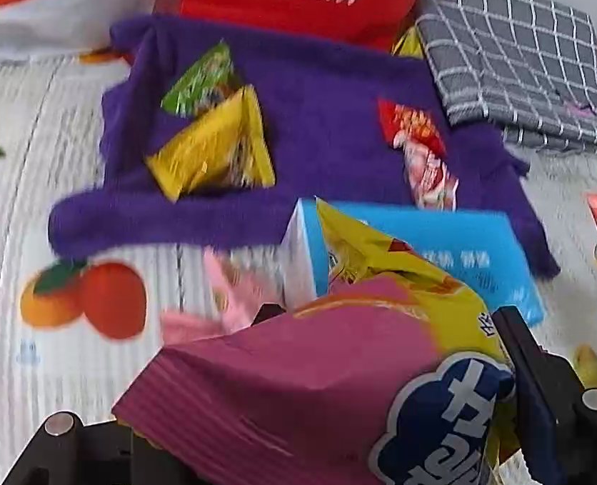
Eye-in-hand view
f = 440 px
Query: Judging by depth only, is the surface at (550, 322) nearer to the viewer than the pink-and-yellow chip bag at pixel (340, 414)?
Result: no
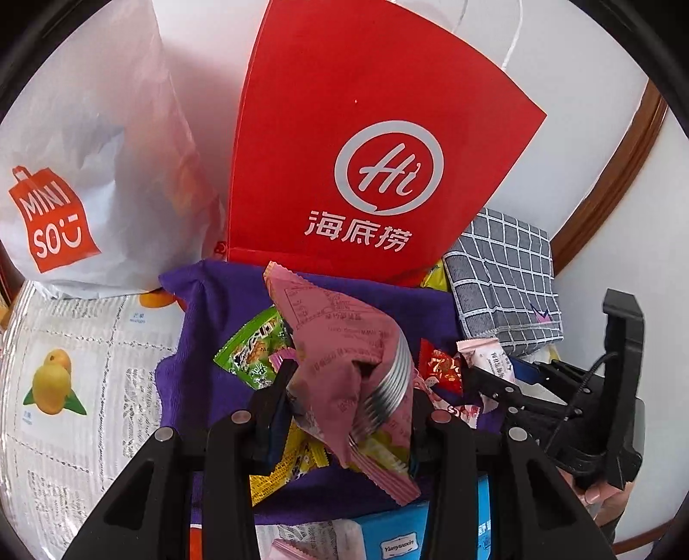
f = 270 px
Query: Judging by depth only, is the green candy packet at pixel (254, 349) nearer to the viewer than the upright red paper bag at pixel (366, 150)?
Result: no
